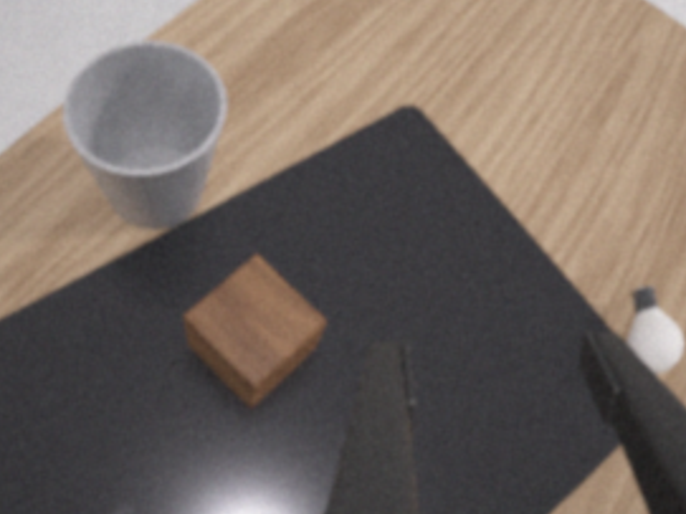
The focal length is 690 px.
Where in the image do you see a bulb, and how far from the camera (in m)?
[654, 332], 0.404 m

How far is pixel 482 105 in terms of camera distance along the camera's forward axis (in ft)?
1.654

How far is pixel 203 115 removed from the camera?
1.295ft

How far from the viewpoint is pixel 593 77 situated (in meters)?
0.537

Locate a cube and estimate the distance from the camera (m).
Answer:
(254, 330), 0.350 m

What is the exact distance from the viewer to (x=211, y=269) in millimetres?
415

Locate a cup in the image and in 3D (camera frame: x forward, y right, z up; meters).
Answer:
[148,127], at (0.423, -0.125, 0.080)

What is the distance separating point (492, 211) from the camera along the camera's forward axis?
0.464m

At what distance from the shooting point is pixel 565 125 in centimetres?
50.9

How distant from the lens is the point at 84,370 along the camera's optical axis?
1.233 feet

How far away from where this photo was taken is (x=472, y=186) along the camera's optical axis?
18.49 inches
